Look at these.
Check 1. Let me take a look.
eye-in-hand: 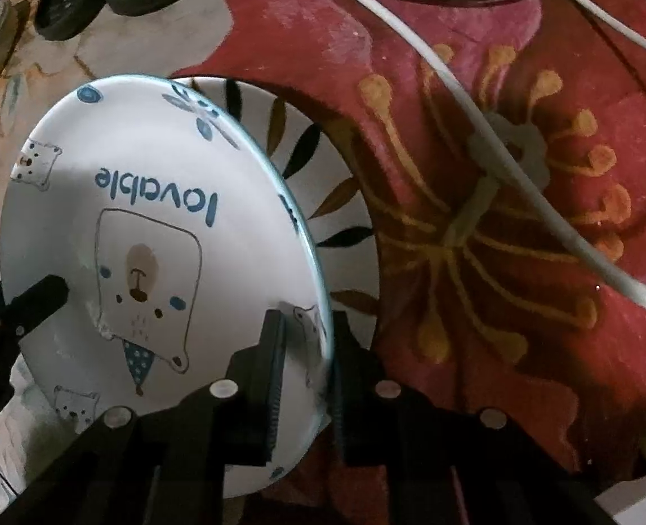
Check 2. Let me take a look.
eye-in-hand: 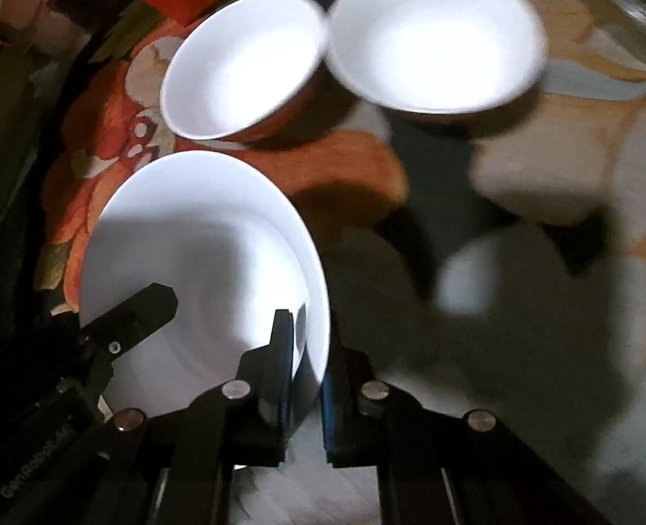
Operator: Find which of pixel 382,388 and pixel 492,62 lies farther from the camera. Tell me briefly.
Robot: pixel 492,62
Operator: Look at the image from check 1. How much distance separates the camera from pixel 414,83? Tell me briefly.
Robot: 6.1 inches, roughly.
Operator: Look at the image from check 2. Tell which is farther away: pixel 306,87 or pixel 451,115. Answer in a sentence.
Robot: The more distant is pixel 306,87.
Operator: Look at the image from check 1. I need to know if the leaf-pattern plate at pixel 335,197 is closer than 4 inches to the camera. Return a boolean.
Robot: False
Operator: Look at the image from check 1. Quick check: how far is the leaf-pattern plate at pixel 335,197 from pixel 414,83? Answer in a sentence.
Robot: I get 3.1 inches.
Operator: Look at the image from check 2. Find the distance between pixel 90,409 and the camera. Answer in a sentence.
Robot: The depth is 3.4 inches.
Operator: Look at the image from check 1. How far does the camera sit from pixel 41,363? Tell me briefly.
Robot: Close to 5.4 inches.
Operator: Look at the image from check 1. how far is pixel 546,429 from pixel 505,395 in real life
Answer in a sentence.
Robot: It's about 1.5 inches.
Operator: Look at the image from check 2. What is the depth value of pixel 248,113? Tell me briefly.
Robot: About 8.1 inches from the camera.
